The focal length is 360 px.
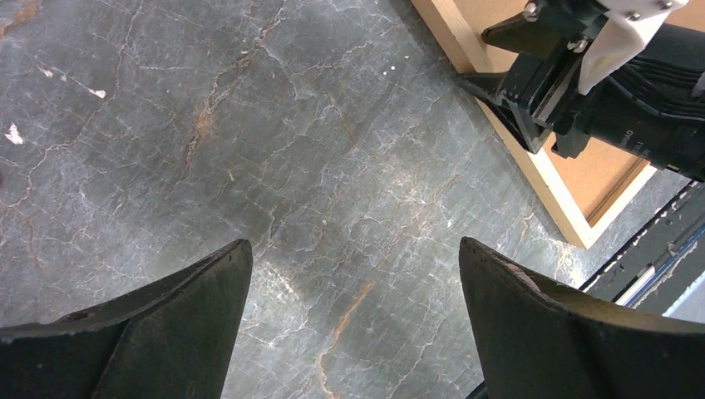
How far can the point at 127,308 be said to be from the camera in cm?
7.8

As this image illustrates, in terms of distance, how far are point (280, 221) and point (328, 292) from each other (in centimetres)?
6.7

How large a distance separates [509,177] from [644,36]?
174 mm

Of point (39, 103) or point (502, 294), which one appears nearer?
point (502, 294)

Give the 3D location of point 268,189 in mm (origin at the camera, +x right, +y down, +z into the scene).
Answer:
(-61, -7, 245)

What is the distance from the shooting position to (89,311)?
78 mm

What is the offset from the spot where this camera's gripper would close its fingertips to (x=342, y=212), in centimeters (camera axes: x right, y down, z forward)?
(-1.0, -1.0, 11.6)

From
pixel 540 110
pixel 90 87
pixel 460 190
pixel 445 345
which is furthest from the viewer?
pixel 445 345

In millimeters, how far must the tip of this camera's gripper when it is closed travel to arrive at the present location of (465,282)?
47

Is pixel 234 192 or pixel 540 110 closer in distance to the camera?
pixel 540 110

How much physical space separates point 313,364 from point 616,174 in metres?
0.33

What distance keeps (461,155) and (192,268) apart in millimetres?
234

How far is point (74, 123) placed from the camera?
7.95 inches

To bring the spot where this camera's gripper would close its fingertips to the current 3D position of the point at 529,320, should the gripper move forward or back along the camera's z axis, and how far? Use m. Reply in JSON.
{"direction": "back", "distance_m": 0.062}

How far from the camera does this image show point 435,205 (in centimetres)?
29.1

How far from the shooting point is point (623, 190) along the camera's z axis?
33.5 centimetres

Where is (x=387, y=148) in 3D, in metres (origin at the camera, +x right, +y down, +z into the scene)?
(0.022, -0.039, 0.268)

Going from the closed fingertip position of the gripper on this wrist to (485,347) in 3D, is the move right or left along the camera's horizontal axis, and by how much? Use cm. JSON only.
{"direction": "right", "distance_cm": 4.4}

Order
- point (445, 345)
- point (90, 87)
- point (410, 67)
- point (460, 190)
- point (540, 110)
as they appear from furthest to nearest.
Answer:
point (445, 345), point (460, 190), point (410, 67), point (90, 87), point (540, 110)

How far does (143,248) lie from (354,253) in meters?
0.14

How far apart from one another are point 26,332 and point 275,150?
19.5 cm

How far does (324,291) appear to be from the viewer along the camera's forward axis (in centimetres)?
27.2

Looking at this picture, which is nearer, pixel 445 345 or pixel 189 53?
pixel 189 53

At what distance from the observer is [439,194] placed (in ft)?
0.95

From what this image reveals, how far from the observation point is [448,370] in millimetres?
328

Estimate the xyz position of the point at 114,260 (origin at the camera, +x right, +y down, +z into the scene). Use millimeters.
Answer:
(-152, 37, 221)

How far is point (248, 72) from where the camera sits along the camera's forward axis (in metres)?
0.23
